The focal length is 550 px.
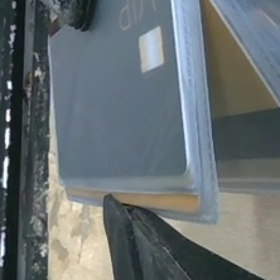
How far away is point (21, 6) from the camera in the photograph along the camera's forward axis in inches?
14.15

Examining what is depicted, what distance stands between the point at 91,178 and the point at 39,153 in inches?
6.65

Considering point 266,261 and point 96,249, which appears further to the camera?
point 96,249

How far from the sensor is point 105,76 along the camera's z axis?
0.146 meters

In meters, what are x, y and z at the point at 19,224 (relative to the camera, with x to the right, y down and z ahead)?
(-0.071, 0.049, 0.321)

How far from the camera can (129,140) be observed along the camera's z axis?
5.37 inches

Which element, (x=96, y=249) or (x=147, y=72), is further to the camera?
(x=96, y=249)

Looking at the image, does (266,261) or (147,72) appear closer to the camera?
(147,72)

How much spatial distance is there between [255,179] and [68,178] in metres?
0.060

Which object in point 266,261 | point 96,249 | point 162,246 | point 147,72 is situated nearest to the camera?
point 162,246

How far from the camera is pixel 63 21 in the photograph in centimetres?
15.5

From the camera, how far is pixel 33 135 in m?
0.326

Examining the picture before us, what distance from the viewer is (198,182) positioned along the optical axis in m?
0.116

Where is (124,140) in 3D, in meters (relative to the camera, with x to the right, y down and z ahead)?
(-0.004, 0.000, 0.139)

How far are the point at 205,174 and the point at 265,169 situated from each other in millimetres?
23

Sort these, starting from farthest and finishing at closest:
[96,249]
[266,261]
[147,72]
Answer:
1. [96,249]
2. [266,261]
3. [147,72]

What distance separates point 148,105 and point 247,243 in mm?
116

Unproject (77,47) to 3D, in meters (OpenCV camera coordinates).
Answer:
(-0.019, -0.028, 0.161)

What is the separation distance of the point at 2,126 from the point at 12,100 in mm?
18

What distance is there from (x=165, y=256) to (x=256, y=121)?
0.042 meters

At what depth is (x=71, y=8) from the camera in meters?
0.149

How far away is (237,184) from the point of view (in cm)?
14.3

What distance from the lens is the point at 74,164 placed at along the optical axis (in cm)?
16.7
